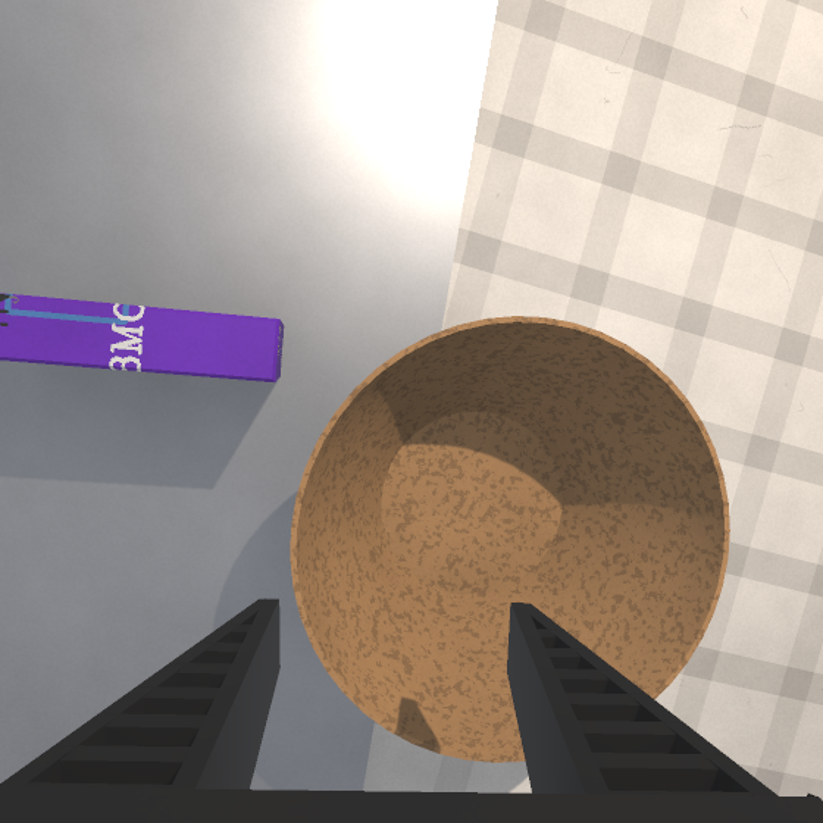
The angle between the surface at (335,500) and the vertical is 27 deg.
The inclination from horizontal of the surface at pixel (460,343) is 69 deg.
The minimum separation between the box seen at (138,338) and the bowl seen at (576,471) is 1.7 cm.
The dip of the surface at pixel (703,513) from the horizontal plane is 72 deg.
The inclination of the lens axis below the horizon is 81 deg.
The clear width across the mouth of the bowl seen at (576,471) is 10.2 cm.
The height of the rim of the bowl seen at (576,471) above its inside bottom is 4.7 cm.
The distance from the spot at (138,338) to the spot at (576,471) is 12.4 cm.
